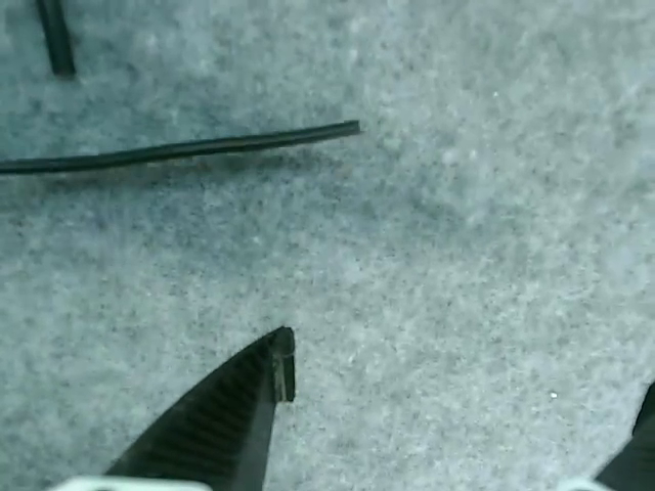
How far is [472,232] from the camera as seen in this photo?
0.144 metres

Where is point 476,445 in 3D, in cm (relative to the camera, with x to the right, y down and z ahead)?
(4.8, 7.0, 16.2)

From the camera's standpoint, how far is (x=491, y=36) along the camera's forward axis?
132 millimetres

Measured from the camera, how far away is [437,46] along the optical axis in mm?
132

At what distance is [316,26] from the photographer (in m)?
0.129

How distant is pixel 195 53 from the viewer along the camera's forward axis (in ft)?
0.420

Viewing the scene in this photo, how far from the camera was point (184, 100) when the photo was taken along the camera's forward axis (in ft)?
0.429

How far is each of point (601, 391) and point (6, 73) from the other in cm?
21.0

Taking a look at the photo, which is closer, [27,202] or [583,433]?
[27,202]

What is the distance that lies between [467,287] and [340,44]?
0.083 m

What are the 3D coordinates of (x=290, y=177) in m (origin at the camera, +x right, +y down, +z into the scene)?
(-0.015, -0.021, 0.137)

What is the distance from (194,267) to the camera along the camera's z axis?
143mm

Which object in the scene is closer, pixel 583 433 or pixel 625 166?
pixel 625 166

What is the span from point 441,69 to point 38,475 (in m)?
0.188

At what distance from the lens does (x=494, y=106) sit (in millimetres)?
136

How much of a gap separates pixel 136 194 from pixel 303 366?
2.93 inches

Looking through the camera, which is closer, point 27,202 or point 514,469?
point 27,202

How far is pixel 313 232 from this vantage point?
142 mm

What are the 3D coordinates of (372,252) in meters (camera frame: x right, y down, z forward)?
(0.010, 0.002, 0.144)

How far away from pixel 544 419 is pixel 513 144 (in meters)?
0.096

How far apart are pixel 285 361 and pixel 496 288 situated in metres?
0.075
